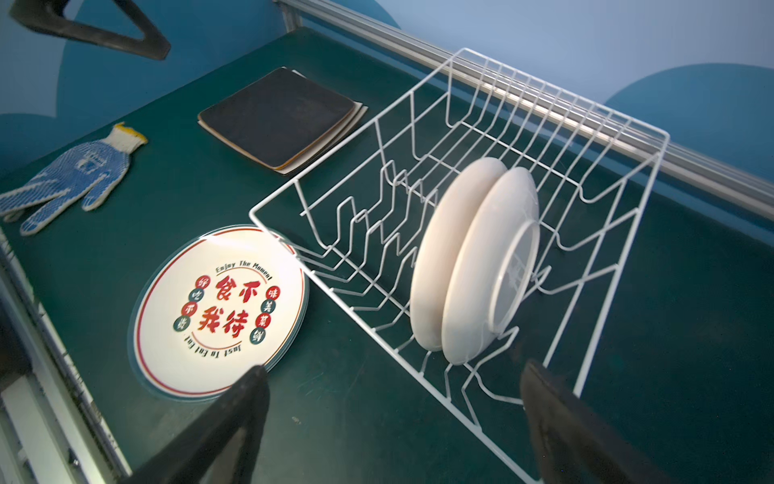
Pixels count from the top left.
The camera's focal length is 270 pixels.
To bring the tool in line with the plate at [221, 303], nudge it left.
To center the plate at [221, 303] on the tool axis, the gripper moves 21.1 centimetres to the left and 15.5 centimetres down.
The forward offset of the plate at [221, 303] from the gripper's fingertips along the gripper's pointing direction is 20.4 centimetres.
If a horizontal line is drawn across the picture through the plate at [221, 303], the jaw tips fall below it.
